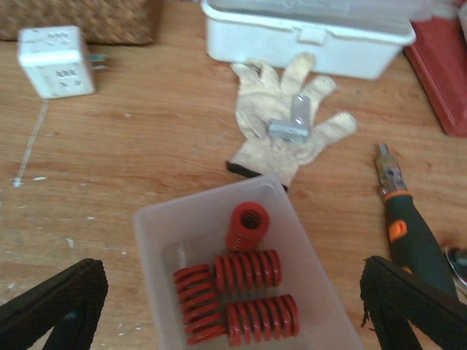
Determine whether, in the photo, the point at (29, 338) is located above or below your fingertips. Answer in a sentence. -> In the photo, the point at (29, 338) is below the fingertips.
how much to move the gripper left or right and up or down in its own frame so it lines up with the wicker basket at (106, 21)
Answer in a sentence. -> Shift 6.2 inches left and 3.3 inches up.
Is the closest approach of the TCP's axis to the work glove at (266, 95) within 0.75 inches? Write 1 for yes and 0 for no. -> 0
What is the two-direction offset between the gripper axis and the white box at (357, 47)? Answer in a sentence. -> The gripper should go 6.1 inches right and 2.1 inches up.
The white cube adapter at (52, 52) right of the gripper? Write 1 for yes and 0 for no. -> 0
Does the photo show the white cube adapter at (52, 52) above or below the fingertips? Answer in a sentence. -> In the photo, the white cube adapter at (52, 52) is above the fingertips.
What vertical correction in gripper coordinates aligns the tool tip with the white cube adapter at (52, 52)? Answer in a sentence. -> It's 2.1 inches up.
